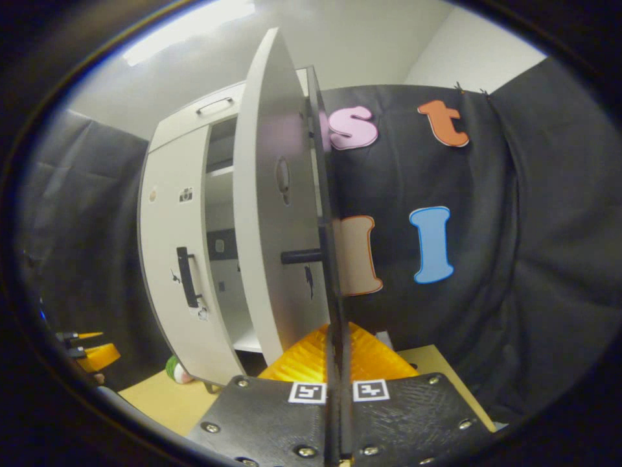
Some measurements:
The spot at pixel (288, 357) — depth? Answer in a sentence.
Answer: The scene depth at the spot at pixel (288, 357) is 9.3 centimetres.
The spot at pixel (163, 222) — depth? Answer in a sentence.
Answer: The scene depth at the spot at pixel (163, 222) is 38.5 centimetres.
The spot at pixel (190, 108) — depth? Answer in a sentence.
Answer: The scene depth at the spot at pixel (190, 108) is 41.1 centimetres.
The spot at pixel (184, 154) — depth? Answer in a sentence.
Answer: The scene depth at the spot at pixel (184, 154) is 40.4 centimetres.
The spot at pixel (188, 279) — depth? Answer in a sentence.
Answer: The scene depth at the spot at pixel (188, 279) is 37.7 centimetres.
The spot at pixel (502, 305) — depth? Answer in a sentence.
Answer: The scene depth at the spot at pixel (502, 305) is 54.3 centimetres.
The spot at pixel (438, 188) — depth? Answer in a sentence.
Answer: The spot at pixel (438, 188) appears at a camera distance of 59.4 centimetres.
